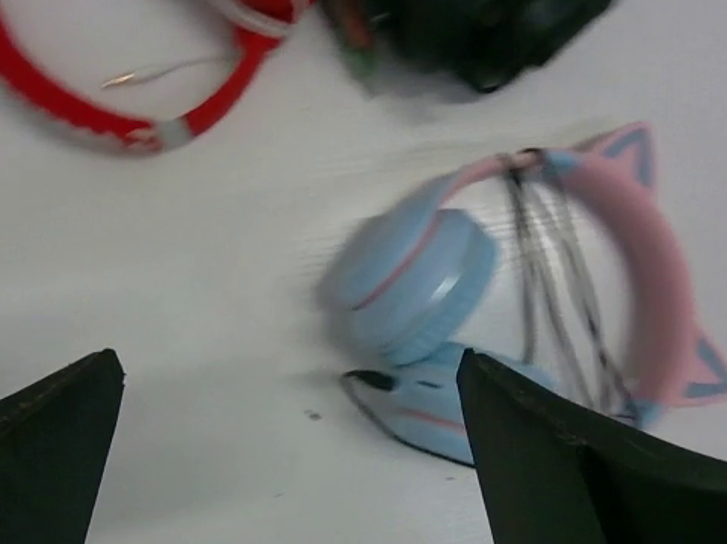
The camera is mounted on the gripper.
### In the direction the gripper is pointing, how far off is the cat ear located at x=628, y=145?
22.1 cm

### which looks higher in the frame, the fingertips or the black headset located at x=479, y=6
the black headset located at x=479, y=6

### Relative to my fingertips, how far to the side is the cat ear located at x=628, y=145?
right: 20.3 cm

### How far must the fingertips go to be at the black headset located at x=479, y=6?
22.8 cm

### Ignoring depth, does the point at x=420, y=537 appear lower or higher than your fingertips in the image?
lower

